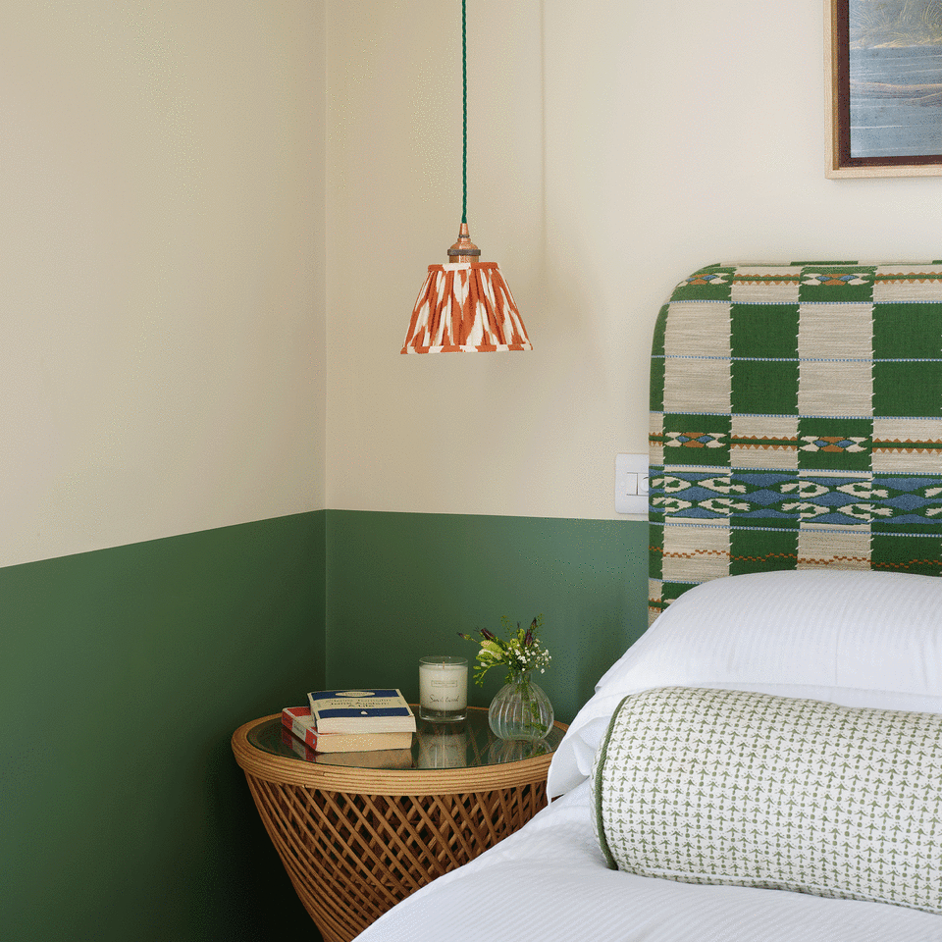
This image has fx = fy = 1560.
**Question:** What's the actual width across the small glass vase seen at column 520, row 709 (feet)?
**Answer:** Approx. 0.3ft.

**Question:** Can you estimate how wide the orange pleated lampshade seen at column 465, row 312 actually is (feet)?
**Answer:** Approx. 0.5ft.

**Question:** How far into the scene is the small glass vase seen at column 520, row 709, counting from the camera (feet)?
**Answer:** Approx. 7.0ft.

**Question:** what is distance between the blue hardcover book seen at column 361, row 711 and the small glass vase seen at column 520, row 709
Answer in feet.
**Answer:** Approx. 0.7ft.

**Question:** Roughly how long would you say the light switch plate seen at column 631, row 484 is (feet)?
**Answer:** Approx. 0.3ft.

